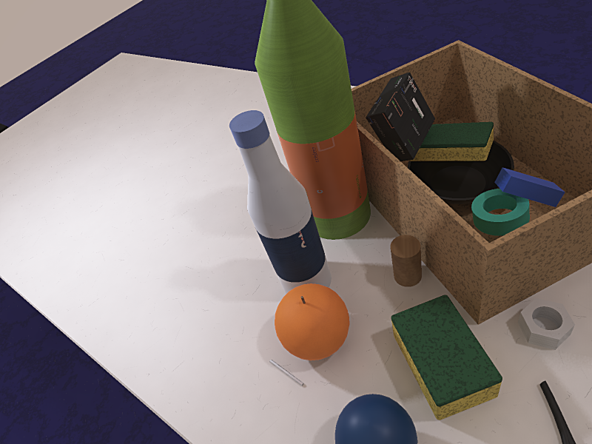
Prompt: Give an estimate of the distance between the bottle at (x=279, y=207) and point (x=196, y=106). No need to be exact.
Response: 57 cm

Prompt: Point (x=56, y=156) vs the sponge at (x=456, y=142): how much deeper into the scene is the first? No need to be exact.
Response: 37 cm

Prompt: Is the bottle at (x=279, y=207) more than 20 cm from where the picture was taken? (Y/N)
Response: Y

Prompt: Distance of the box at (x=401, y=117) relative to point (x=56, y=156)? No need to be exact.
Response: 72 cm

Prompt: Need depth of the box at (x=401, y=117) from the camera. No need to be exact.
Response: 49 cm

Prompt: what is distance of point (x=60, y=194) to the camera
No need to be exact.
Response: 77 cm

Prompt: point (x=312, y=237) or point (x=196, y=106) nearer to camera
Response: point (x=312, y=237)

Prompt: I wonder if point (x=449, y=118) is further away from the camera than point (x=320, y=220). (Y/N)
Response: Y

